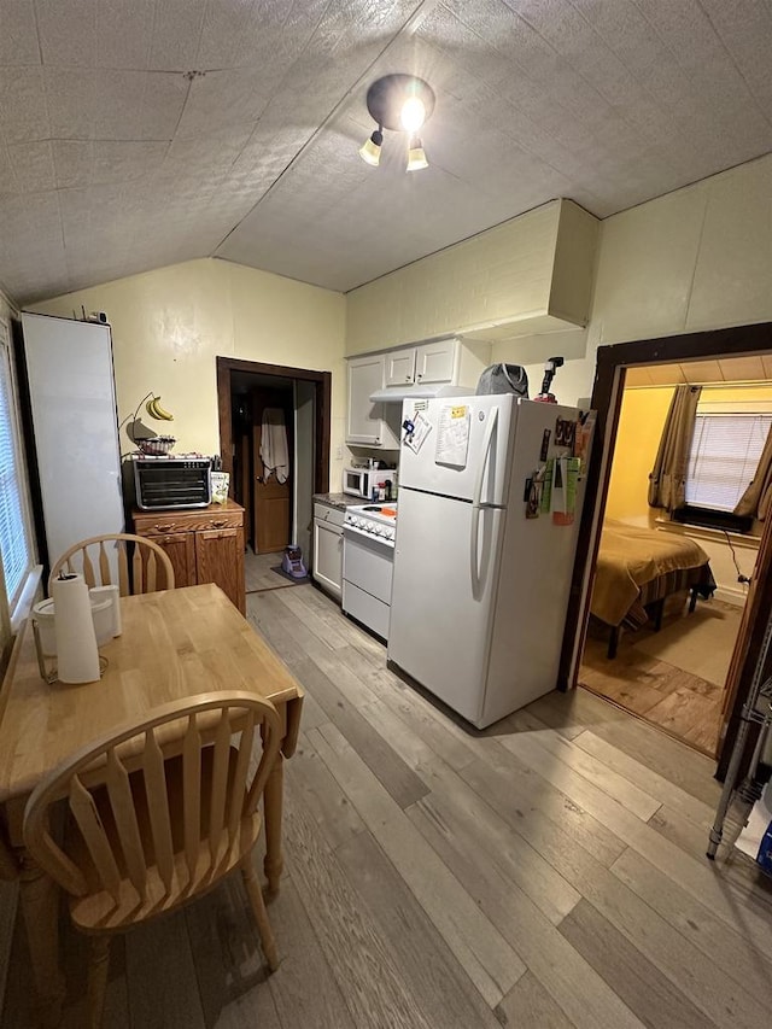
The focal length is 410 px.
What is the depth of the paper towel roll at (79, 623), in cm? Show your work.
Edges: (71, 574), (79, 685)
Actual size ≈ 30.3 cm
Apparent size = sqrt((79 - 71)^2 + (685 - 574)^2) = 111 px
Distance from the camera = focal length * actual size / apparent size = 410 * 30.3 / 111 = 111.9 cm
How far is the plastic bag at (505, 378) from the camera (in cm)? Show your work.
Edges: (478, 379), (528, 382)
Actual size ≈ 25.4 cm
Apparent size = sqrt((528 - 478)^2 + (382 - 379)^2) = 50 px
Distance from the camera = focal length * actual size / apparent size = 410 * 25.4 / 50 = 208.3 cm
